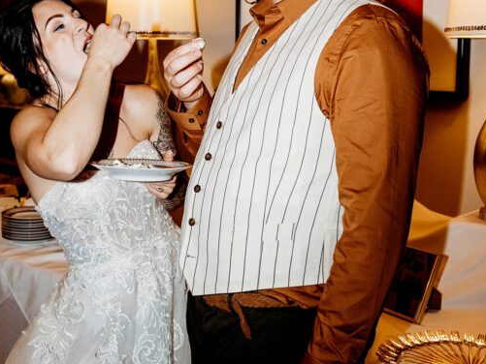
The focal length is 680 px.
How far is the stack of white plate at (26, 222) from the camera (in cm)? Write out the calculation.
Edge pixels: (1, 234), (51, 234)
Physical size: about 18.5 cm
Size in the image = 51 - 1 = 50 px
Depth = focal length * physical size / size in the image = 680 * 18.5 / 50 = 251.6 cm
